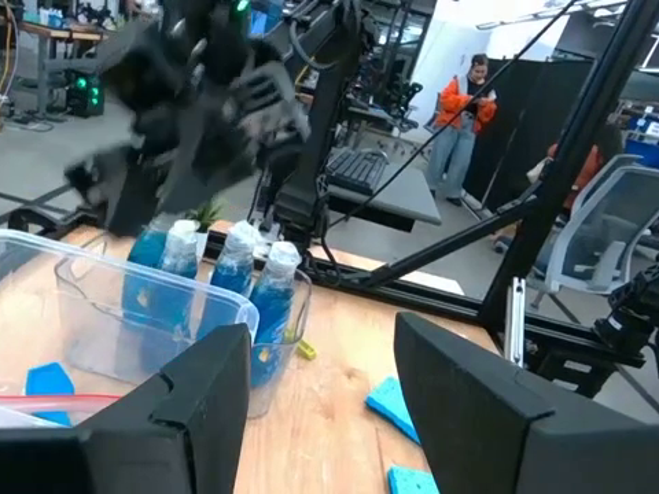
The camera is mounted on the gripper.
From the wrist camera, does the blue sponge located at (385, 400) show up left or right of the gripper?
right
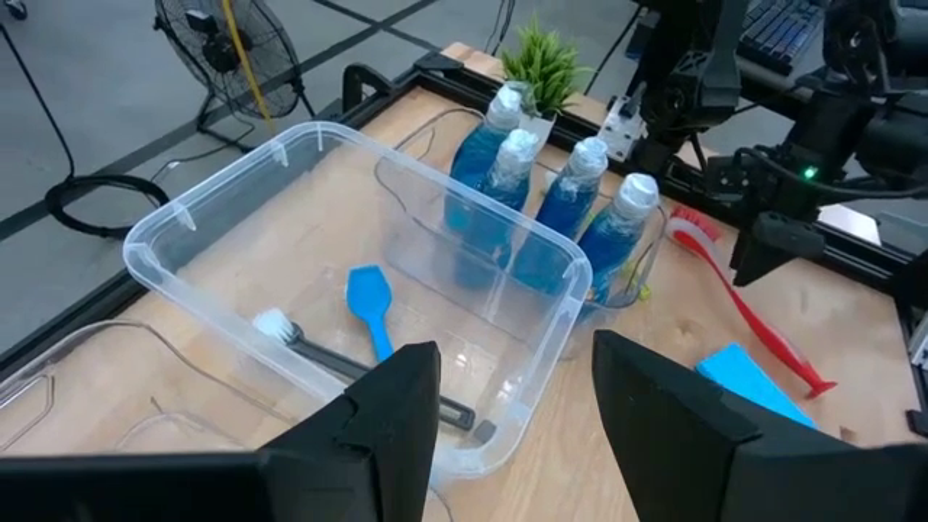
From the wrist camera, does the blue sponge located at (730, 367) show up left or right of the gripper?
right
